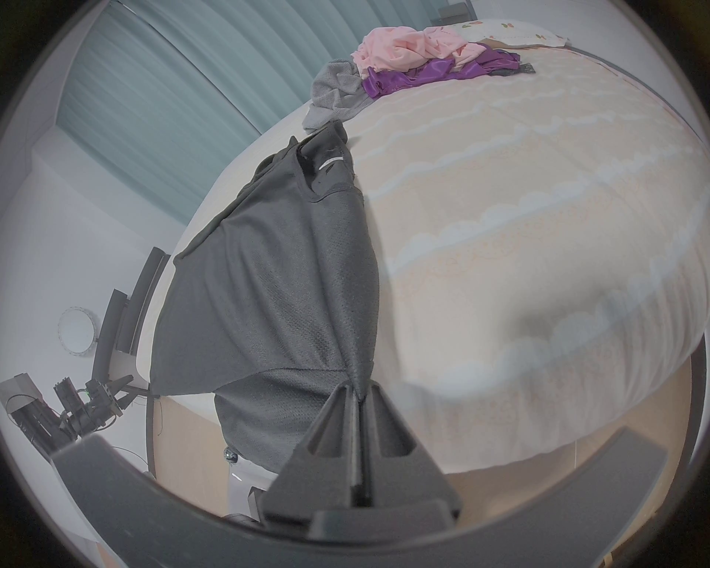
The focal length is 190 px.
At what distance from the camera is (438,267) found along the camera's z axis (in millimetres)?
104

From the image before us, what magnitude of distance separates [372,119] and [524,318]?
32.3 centimetres

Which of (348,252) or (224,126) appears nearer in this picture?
(348,252)

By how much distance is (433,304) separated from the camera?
3.85 inches

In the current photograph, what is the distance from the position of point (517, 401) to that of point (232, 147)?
2.067 metres

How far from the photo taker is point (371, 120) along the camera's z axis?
0.241 meters

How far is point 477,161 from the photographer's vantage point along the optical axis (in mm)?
120

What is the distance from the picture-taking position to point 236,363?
0.146 metres

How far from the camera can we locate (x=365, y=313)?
0.338ft

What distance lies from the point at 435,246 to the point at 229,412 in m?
0.204

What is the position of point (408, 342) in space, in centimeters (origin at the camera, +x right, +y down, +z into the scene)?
(2.8, 3.1, 9.6)

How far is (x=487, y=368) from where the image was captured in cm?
7.3

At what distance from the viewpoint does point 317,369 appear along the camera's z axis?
107mm

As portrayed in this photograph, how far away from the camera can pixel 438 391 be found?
0.080 metres

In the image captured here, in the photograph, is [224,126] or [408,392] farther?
[224,126]

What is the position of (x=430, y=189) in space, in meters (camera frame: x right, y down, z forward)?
(0.057, -0.071, 0.131)

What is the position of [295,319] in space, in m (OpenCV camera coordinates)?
(-0.042, 0.025, 0.128)

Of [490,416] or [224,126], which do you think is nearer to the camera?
[490,416]

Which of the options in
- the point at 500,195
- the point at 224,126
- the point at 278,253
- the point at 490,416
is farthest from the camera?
the point at 224,126

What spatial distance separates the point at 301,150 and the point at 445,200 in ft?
0.615

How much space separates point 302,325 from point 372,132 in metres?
0.258

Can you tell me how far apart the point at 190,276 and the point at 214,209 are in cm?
34.1

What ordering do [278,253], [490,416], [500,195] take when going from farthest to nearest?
[278,253]
[500,195]
[490,416]
